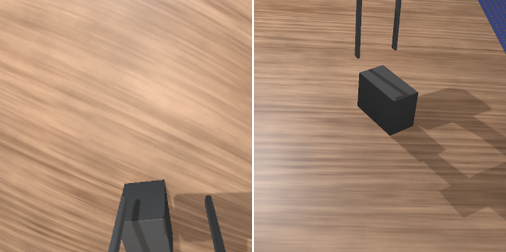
[request] I'd like the distance from the camera to the block at (147, 228).
A. 16.6 cm B. 28.2 cm
[reply] A
[request] What's the camera's distance to the spot at pixel (78, 144)?
A. 40.8 cm B. 20.5 cm C. 57.4 cm D. 28.9 cm
[reply] B
[request] How far off is the spot at pixel (178, 183) from whoever took this picture?
A. 20.7 cm B. 11.8 cm
[reply] A
[request] How much more distant from the viewpoint is the spot at pixel (17, 178) than the spot at pixel (209, 61)?
A. 3.3 cm B. 1.8 cm C. 6.2 cm
[reply] C
